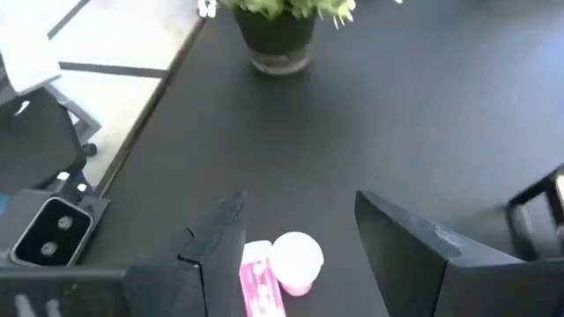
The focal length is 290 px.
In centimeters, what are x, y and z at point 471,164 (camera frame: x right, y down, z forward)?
(16.0, 0.4, 23.7)

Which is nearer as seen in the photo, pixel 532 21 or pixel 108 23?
pixel 532 21

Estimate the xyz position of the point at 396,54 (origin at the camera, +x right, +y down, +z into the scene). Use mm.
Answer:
(131, -118, 321)

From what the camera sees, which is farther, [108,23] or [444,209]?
[108,23]

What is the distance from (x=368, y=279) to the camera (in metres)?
0.19

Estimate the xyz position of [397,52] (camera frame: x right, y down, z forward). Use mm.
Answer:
(134, -121, 323)

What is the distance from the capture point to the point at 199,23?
386mm

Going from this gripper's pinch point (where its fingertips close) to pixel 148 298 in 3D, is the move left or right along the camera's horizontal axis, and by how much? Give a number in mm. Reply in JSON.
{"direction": "left", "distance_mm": 30}

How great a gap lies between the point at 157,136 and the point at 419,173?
24.2 centimetres

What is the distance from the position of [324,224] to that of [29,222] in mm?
196

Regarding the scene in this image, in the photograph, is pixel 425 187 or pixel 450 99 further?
pixel 450 99

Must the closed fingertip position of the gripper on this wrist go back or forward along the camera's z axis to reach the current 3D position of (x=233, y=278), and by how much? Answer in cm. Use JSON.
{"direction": "back", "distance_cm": 2.1}

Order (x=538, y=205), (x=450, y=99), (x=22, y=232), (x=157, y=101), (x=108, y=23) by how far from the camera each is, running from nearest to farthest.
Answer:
(x=22, y=232) → (x=538, y=205) → (x=450, y=99) → (x=157, y=101) → (x=108, y=23)

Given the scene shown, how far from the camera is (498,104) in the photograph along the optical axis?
0.27 m

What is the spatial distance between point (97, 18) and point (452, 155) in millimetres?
491

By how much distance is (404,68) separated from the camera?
307mm

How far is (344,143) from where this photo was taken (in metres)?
0.26

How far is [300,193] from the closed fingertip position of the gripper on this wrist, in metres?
0.13

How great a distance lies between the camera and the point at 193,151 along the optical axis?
0.875 ft

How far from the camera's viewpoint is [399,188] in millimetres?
230

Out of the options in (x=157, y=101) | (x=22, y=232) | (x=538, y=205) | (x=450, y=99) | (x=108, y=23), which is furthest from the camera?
(x=108, y=23)

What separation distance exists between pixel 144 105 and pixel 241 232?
261 mm

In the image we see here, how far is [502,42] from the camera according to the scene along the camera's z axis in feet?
1.03

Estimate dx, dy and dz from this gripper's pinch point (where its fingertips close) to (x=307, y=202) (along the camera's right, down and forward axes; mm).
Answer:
(12, 16, 121)

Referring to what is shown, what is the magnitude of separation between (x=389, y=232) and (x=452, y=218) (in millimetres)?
168

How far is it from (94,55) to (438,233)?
0.43 meters

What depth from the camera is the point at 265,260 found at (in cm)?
18.4
